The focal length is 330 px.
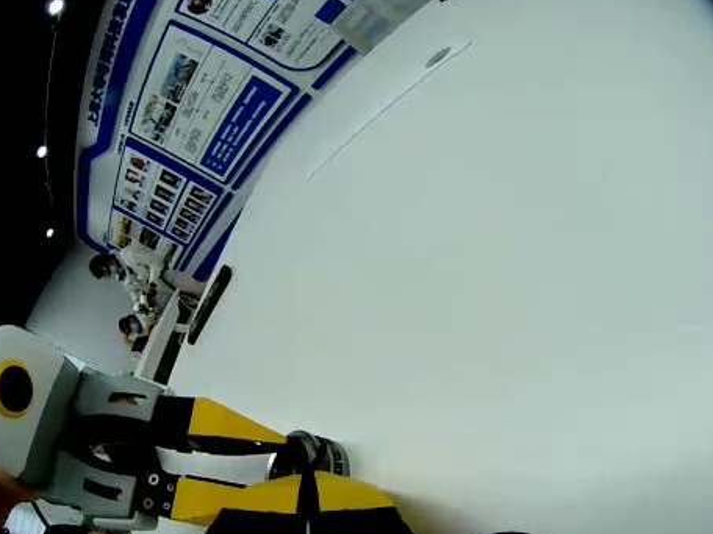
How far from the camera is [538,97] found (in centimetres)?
15.7

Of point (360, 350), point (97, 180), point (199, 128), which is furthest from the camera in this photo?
point (97, 180)

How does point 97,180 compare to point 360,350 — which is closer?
point 360,350

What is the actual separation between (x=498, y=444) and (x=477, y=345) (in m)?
0.038

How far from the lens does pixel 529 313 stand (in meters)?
0.104

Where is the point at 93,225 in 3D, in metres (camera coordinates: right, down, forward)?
(-3.089, -0.644, 3.042)

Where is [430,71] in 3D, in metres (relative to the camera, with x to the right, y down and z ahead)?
(0.090, -0.224, 0.323)

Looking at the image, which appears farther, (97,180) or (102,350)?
(102,350)

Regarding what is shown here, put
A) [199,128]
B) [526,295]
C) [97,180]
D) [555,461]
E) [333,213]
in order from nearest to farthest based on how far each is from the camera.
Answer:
1. [555,461]
2. [526,295]
3. [333,213]
4. [199,128]
5. [97,180]

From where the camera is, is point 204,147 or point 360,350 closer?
point 360,350

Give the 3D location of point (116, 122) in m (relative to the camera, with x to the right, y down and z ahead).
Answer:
(-1.909, -1.328, 2.055)

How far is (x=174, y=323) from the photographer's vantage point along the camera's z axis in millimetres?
1790

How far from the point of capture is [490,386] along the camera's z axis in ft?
0.331

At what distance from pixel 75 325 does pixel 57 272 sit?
81.8 cm

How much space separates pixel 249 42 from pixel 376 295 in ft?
7.181

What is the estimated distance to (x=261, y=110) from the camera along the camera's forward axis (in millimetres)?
2077

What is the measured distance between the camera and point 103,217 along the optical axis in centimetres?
292.7

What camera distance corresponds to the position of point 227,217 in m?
2.879

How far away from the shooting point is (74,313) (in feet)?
9.868

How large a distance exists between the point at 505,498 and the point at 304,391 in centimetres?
13.7

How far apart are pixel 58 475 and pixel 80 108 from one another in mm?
3229

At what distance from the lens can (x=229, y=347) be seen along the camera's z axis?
35.3 centimetres

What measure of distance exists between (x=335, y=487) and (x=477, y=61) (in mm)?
328
